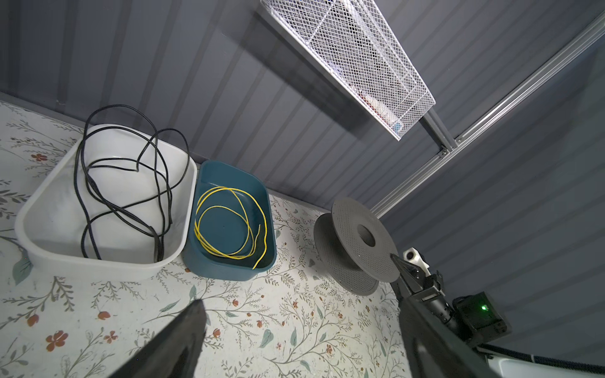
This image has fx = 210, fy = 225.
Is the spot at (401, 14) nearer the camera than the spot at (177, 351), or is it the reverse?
the spot at (177, 351)
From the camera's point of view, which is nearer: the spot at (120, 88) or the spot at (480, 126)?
the spot at (120, 88)
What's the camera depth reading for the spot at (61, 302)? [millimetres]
approx. 246 mm
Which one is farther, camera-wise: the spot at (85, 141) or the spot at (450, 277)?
the spot at (450, 277)
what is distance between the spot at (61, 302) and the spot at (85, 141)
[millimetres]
approx. 198 mm
